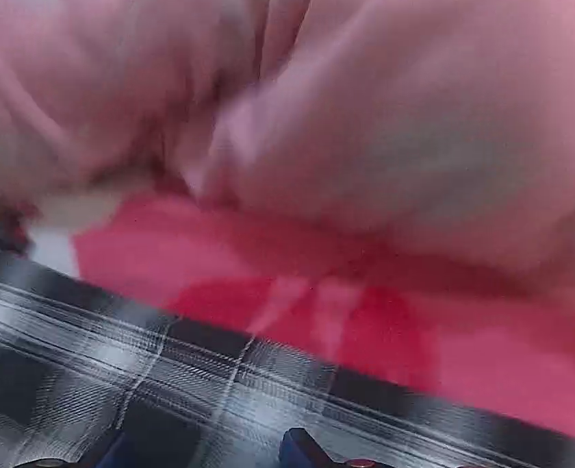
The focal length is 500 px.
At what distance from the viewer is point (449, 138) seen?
0.507ft

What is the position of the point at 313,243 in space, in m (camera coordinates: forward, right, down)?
(0.226, 0.012, 0.004)

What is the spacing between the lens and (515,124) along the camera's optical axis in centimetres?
14.3

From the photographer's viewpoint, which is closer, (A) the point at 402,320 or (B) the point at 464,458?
(B) the point at 464,458

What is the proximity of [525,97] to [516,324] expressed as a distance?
101 mm

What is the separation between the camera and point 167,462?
16.1 cm

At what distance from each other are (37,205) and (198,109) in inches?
4.49

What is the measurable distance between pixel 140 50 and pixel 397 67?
0.332 ft

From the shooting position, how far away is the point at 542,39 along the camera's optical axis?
129 mm

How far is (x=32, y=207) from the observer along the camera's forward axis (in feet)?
0.860

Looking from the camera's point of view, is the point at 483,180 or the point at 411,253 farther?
the point at 411,253

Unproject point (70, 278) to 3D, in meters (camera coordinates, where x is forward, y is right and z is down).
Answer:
(0.217, -0.097, 0.018)

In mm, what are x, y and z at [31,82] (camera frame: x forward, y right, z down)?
(193, -105, -68)

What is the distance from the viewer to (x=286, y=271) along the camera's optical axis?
0.220 metres

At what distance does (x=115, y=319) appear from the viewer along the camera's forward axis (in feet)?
0.663

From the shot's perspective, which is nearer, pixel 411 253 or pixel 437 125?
pixel 437 125

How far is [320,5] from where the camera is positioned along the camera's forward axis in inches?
6.16

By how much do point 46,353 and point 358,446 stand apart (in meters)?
0.128

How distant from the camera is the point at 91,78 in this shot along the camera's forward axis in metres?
0.195

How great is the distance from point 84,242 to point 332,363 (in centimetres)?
13.8

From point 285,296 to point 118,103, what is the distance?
0.109m
